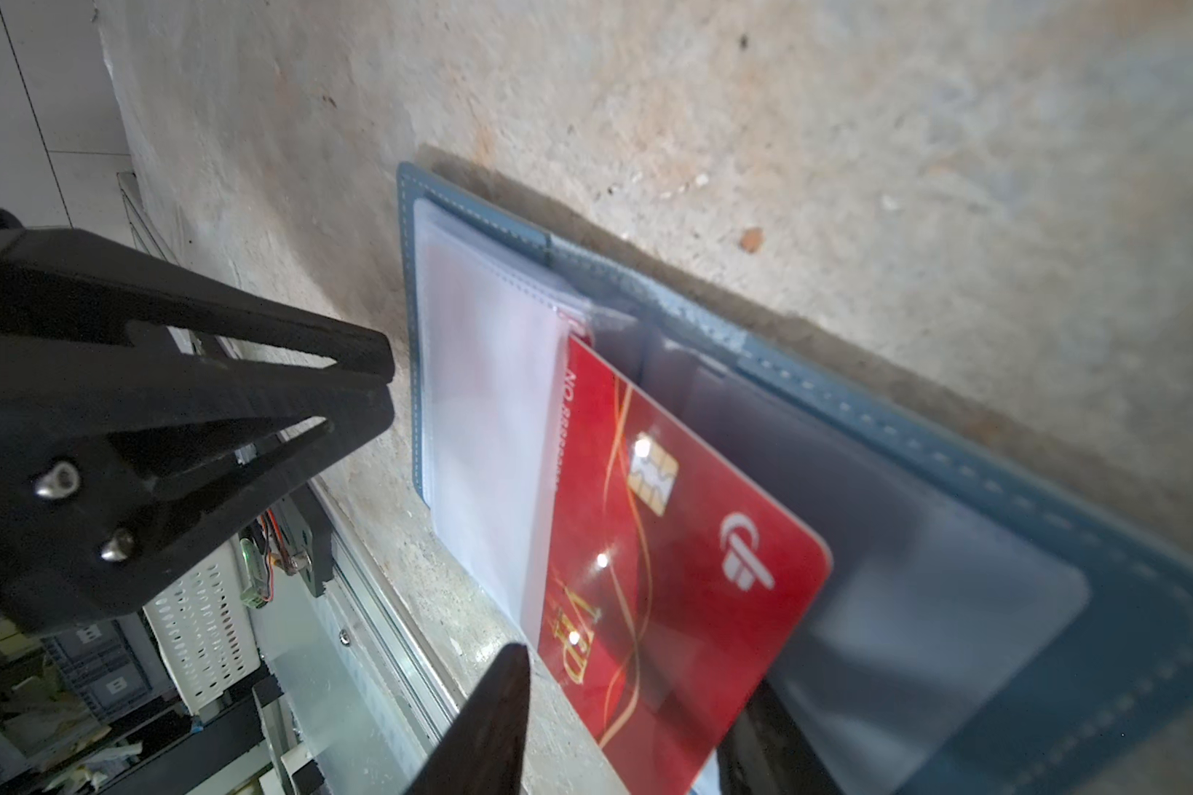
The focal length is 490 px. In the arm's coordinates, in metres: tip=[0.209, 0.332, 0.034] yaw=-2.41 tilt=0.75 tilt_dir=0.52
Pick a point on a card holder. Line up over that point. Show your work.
Card holder: at (1164, 640)
Where the gripper would land: (618, 663)
Gap right in the picture ≈ 0.066 m
Gap up in the picture ≈ 0.038 m
Picture right, in the arm's axes = (cos(yaw), sin(yaw)) = (cos(-2.41), sin(-2.41)) = (-0.744, -0.668)
Picture up, in the arm's axes = (-sin(yaw), cos(yaw)) = (0.668, -0.744)
Move = gap right · picture right + gap up · picture up = 0.066 · (-0.744, -0.668) + 0.038 · (0.668, -0.744) = (-0.024, -0.072) m
Target = tip + move = (0.209, 0.332) + (-0.024, -0.072) = (0.185, 0.260) m
Length of the move = √((-0.024)² + (-0.072)²) = 0.076 m
Lined up before moving (within 0.02 m)? 0.076 ≥ 0.02, so no
